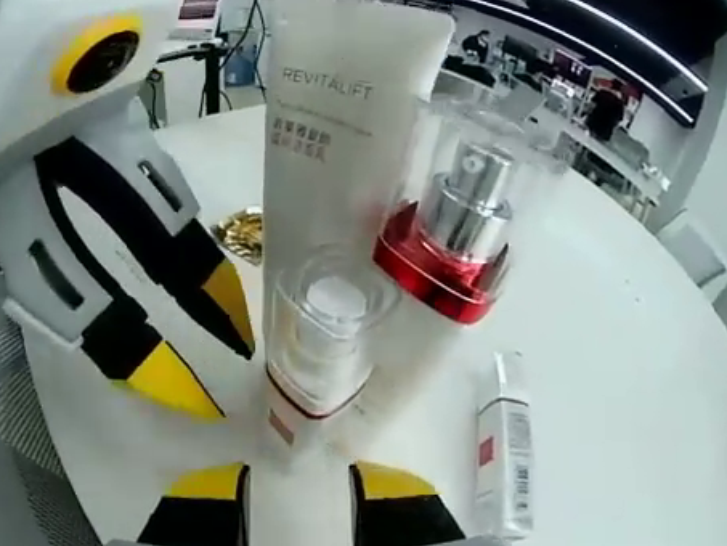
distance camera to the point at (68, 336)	7 centimetres
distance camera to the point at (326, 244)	11 centimetres
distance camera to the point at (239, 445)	15 centimetres
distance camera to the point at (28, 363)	14 centimetres
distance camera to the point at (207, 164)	37 centimetres
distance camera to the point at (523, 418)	17 centimetres
